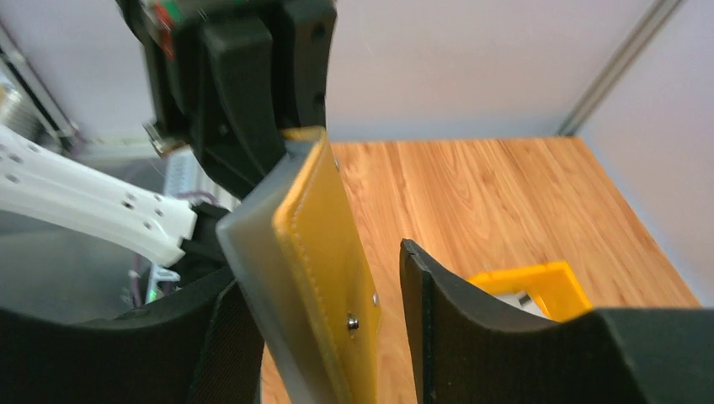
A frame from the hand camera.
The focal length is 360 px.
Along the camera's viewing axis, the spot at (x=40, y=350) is 4.0 cm out.
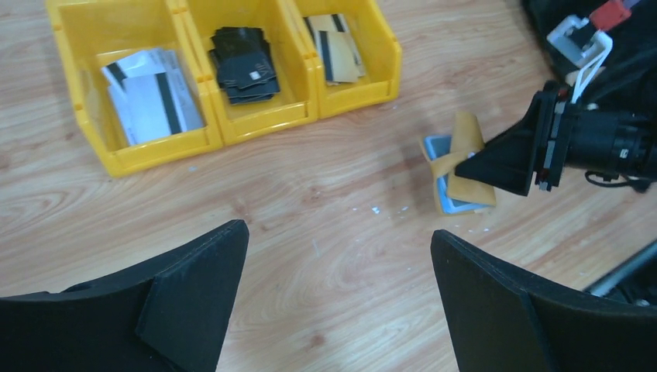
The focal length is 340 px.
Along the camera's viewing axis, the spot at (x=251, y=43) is 43.9 cm out.
